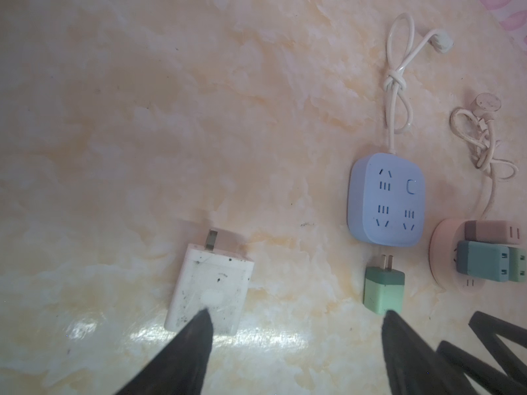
- Reading across the image the way English is read, which one comes earlier, the light green plug at <383, 297> or the teal plug at <482, 258>?
- The light green plug.
- To keep clear of the teal plug at <482, 258>, which way should the gripper head, right or left, from the camera's view?
- Left.
